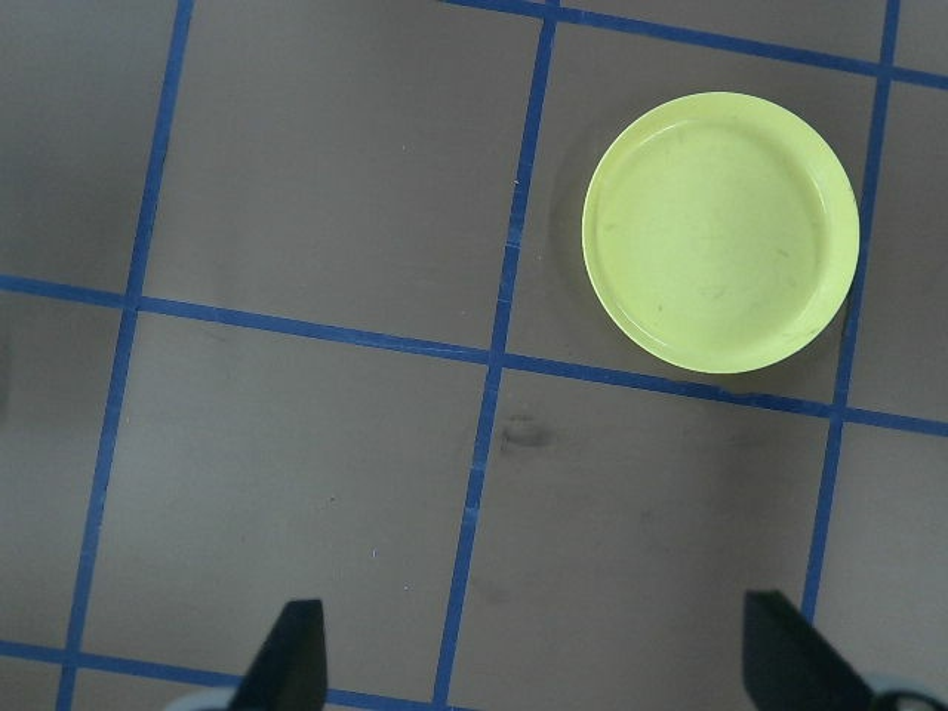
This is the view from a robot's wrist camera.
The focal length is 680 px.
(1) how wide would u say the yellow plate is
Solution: 184 mm
